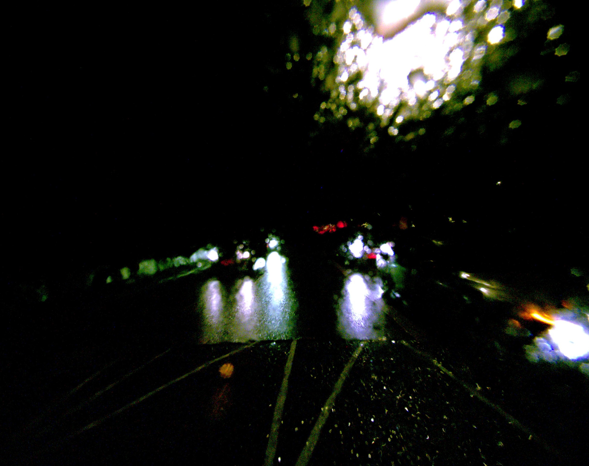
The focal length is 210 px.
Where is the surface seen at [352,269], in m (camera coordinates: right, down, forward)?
(2.52, 1.51, 9.23)

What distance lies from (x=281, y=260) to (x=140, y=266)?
7.18 metres

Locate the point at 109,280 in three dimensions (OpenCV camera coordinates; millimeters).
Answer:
(-5678, 1376, 6320)

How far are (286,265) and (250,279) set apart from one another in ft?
11.1

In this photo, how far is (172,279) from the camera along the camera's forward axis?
7884 millimetres

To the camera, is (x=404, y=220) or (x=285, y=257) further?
(x=404, y=220)

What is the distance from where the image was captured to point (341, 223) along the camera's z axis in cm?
3115

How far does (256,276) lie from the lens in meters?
8.47

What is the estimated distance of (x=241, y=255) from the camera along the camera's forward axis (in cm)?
850

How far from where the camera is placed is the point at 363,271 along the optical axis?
339 inches

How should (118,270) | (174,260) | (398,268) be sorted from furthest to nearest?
(174,260), (118,270), (398,268)

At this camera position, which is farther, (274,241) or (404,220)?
(404,220)

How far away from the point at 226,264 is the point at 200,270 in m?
2.44

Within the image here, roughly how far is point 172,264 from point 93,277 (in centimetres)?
357

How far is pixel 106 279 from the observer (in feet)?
20.4

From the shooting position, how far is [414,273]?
3.77m

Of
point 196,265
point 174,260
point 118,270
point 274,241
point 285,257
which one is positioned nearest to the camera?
point 118,270

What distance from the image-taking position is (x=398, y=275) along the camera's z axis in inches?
169

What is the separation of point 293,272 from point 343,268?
225cm

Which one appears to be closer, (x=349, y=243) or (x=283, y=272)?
(x=283, y=272)

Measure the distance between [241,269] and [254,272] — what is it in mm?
878

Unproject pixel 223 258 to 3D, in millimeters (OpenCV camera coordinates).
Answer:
(-2889, 937, 8239)

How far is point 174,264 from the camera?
9596 mm
